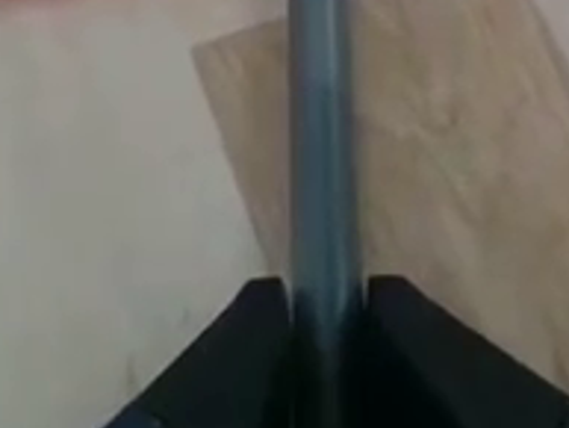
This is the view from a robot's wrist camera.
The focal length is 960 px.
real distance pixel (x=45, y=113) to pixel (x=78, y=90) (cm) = 0.4
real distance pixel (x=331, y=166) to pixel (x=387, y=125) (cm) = 0.8
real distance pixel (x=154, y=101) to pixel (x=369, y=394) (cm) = 3.6
